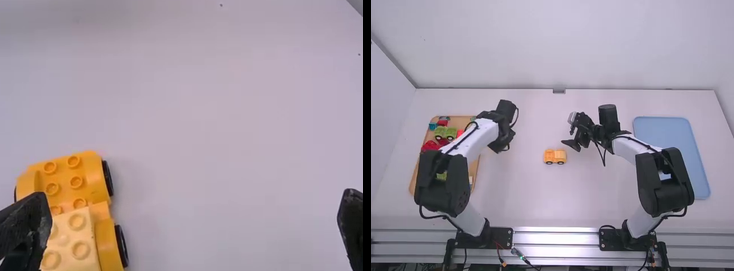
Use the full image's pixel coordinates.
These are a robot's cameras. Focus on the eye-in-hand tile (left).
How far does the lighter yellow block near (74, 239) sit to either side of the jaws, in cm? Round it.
left 7

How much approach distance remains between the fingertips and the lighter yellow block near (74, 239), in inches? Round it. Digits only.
2

